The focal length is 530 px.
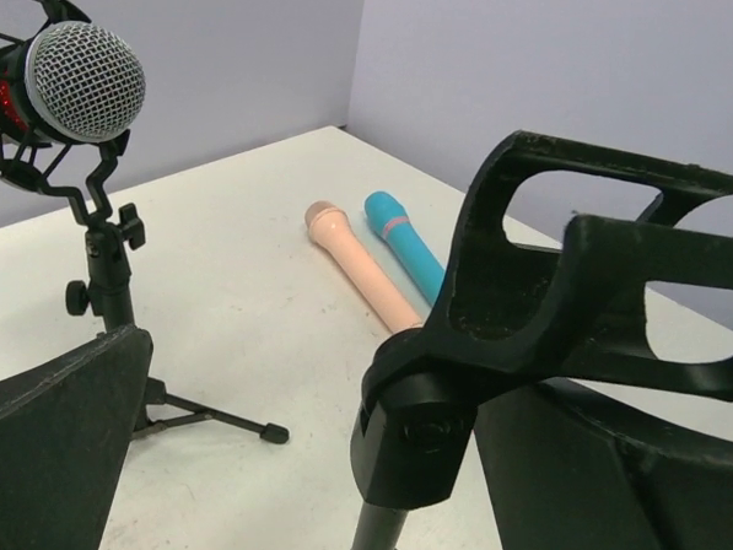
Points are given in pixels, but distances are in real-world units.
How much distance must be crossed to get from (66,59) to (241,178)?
0.528 meters

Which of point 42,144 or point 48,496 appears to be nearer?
point 48,496

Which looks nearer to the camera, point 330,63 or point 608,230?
point 608,230

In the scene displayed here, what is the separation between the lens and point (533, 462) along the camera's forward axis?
0.332 feet

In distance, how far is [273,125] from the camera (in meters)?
0.833

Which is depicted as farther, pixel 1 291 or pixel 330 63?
pixel 330 63

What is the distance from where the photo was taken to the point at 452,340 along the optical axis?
0.095 m

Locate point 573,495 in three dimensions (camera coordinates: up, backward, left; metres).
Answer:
(-0.035, -0.086, -0.033)

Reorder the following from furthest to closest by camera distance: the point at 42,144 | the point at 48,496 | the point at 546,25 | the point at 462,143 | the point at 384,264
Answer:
the point at 462,143, the point at 546,25, the point at 384,264, the point at 42,144, the point at 48,496

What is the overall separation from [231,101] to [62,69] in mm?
562

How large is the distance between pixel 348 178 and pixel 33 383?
28.01 inches

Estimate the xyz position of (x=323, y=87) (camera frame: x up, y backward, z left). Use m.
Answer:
(0.309, -0.876, 0.072)

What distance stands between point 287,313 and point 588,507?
18.62 inches

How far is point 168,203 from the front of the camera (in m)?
0.664

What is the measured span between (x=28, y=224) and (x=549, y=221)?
2.226 ft

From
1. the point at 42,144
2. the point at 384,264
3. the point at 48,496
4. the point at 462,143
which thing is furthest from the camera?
the point at 462,143

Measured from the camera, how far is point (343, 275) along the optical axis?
1.977 ft

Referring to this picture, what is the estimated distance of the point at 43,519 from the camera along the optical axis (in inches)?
3.55

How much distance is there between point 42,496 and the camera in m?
0.090

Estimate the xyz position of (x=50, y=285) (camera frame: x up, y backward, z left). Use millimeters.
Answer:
(-11, -515, 322)

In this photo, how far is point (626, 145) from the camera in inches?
26.73

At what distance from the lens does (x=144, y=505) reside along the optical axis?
364mm

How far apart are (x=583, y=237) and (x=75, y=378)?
0.095m
